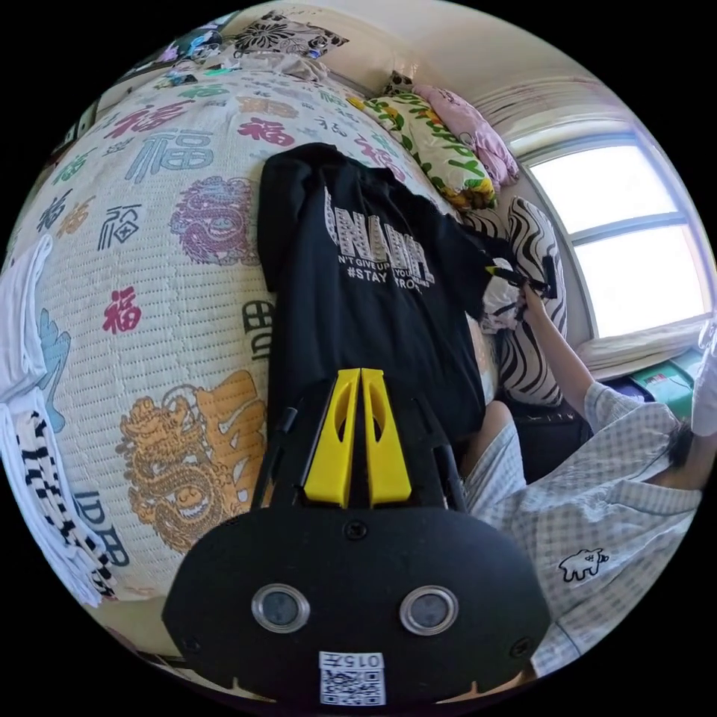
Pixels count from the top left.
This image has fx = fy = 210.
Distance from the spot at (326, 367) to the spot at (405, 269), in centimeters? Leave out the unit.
33.3
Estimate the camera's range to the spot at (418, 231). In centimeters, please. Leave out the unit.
54.4
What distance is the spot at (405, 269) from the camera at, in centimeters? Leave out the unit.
47.0
